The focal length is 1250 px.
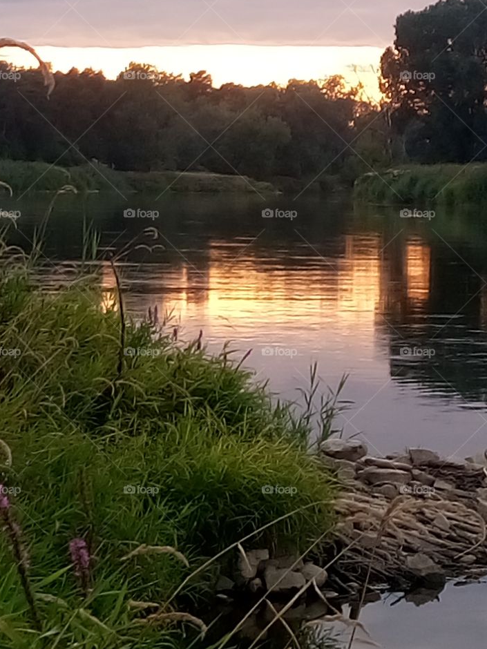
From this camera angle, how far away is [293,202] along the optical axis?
64401 millimetres

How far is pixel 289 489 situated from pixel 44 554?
1852 mm

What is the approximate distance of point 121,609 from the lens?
463cm

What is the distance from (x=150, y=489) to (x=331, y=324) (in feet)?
36.8

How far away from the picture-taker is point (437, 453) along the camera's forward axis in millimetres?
9759

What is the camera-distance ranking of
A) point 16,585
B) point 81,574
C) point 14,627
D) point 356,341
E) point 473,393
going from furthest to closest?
point 356,341
point 473,393
point 16,585
point 14,627
point 81,574

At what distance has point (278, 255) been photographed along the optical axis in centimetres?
2927

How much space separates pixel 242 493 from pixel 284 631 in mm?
782

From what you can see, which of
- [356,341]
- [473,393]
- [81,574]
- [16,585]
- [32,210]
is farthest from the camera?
[32,210]

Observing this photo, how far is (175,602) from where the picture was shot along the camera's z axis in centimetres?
615

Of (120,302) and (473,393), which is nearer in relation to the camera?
(120,302)

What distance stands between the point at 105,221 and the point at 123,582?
28696 millimetres

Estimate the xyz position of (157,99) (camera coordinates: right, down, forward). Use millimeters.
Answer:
(-1575, -4136, 23021)

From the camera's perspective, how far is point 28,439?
5.79 m

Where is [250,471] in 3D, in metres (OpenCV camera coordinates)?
(0.04, 0.75, 6.43)

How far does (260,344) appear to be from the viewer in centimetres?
1418

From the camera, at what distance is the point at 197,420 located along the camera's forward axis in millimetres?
7004

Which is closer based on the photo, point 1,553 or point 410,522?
point 1,553

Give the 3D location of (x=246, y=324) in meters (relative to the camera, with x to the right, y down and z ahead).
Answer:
(0.04, 0.00, 15.67)

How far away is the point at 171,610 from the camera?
12.7ft

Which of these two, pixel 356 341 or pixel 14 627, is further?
pixel 356 341

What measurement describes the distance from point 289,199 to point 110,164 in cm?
4134

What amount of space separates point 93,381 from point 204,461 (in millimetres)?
809
